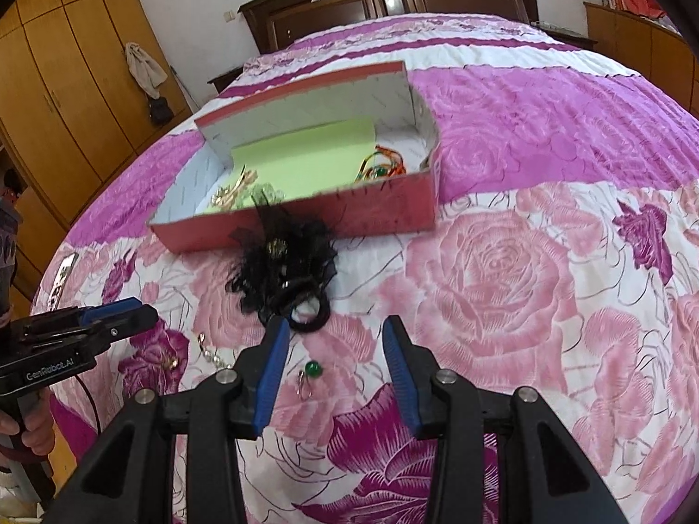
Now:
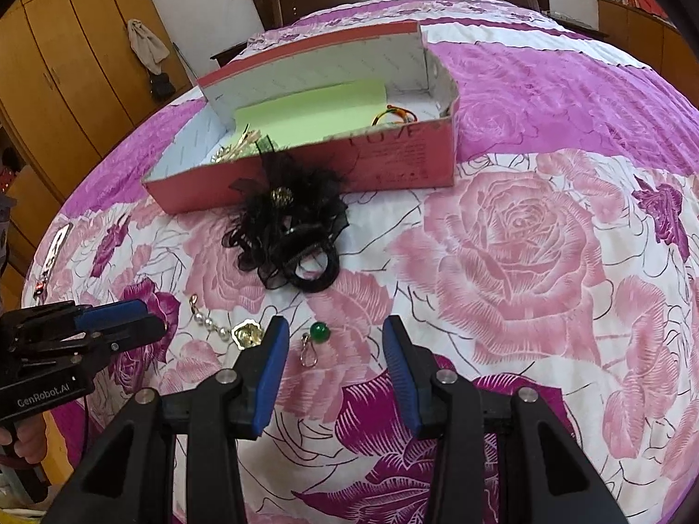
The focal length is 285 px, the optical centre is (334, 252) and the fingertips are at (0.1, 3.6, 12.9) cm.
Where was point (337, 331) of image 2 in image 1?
[328, 368]
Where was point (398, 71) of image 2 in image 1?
[386, 109]
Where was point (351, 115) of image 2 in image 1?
[342, 154]
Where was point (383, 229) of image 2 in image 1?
[369, 275]
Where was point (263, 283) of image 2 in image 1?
[263, 325]
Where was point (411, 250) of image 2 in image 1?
[393, 295]
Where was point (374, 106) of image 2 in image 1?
[364, 146]
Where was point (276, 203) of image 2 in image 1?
[272, 255]
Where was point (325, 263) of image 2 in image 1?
[317, 307]
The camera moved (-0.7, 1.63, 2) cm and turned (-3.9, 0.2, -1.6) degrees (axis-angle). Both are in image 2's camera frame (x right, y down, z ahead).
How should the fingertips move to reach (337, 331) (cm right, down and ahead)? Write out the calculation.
Match in image 1: (328, 368)
Lens distortion: too large to triangulate
Depth by eye ≈ 13.6 cm
Right of the camera = (x − centre x) × depth / focal length = (337 − 334) × 13.6 / 285 = 0.1 cm
Down from the camera = (y − centre y) × depth / focal length = (331 − 252) × 13.6 / 285 = 3.8 cm
Offset = (right, down, depth) − fingertips = (0.1, 3.8, 13.6) − (0.1, 3.6, 12.9) = (0.0, 0.2, 0.7) cm
Between the fingers? maybe
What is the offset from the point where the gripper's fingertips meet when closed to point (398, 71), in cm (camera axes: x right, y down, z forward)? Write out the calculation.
Match in image 1: (386, 109)
Lens distortion: too large to triangulate
Depth by eye ≈ 24.8 cm
Right of the camera ≈ 6.7 cm
Down from the camera ≈ -18.8 cm
Offset = (right, down, depth) − fingertips = (6.7, -18.8, 24.8) − (0.1, 3.6, 12.9) = (6.6, -22.4, 11.9) cm
Between the fingers? no
